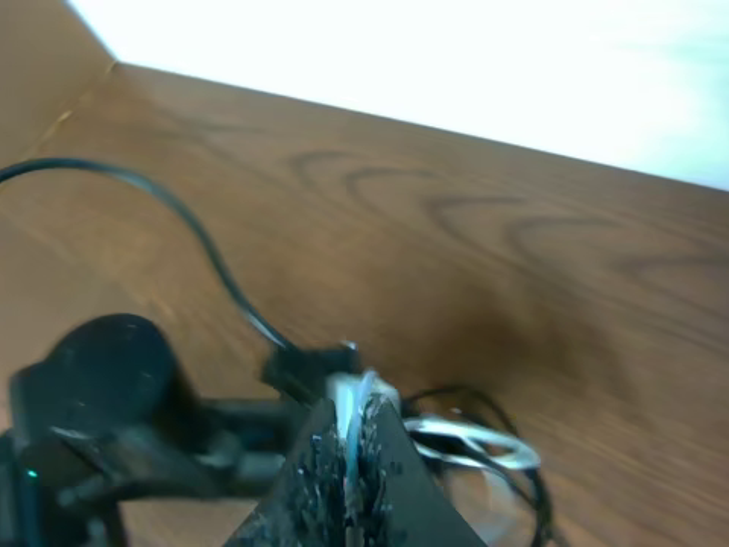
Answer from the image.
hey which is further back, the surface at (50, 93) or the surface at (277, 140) the surface at (50, 93)
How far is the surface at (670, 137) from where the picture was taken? 44.6 cm
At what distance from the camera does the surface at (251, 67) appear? 68.7 cm
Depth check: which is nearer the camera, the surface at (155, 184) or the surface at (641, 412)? the surface at (641, 412)
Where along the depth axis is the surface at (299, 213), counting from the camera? 60.0 cm
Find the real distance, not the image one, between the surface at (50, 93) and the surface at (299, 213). 56.9 cm
